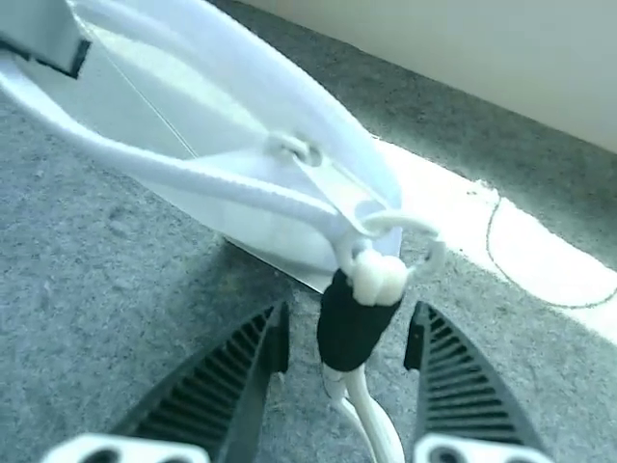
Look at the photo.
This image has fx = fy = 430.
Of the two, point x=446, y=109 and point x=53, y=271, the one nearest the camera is point x=53, y=271.
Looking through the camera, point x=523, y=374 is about 26.0 cm away.
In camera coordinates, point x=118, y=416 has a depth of 23.7 cm.
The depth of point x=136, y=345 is 26.3 cm.
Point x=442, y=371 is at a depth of 9.7 cm.
